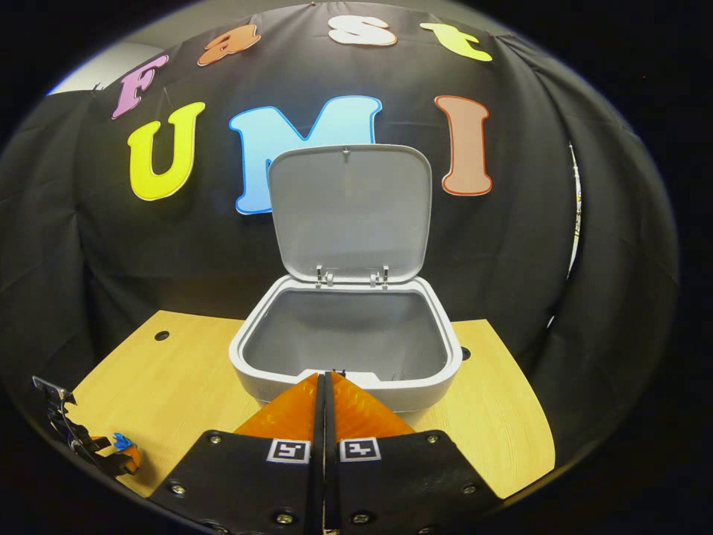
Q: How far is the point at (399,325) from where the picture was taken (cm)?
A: Roughly 34.3 centimetres.
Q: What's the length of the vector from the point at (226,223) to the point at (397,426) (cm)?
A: Roughly 57.9 centimetres.
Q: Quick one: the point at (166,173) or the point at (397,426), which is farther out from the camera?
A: The point at (166,173).
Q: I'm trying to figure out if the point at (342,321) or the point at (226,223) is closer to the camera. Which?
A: The point at (342,321).
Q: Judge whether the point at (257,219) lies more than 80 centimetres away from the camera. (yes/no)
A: No.
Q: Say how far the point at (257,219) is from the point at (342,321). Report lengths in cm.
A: Roughly 34.3 centimetres.
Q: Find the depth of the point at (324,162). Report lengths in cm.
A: Roughly 24.3 centimetres.
